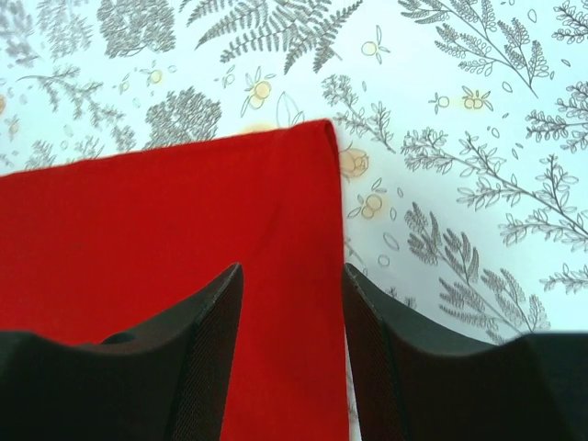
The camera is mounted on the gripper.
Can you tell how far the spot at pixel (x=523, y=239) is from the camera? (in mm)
177
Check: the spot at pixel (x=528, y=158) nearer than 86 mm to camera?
No.
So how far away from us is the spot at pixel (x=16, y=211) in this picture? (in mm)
276
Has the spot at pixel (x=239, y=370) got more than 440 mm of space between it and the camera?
No.
